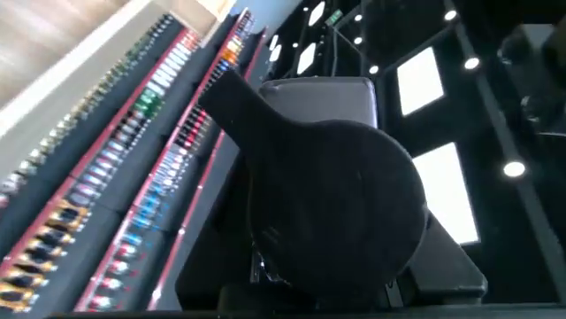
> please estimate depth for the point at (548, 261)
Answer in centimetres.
The point at (548, 261) sits about 230.6 centimetres away.
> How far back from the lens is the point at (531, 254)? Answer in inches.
93.5 inches, roughly.
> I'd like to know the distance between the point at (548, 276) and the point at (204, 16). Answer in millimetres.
~3050 millimetres
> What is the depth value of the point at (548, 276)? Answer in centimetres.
Maybe 227.0 centimetres.
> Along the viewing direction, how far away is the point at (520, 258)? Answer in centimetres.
I'd estimate 237.8 centimetres.
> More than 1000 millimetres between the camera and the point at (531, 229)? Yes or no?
yes
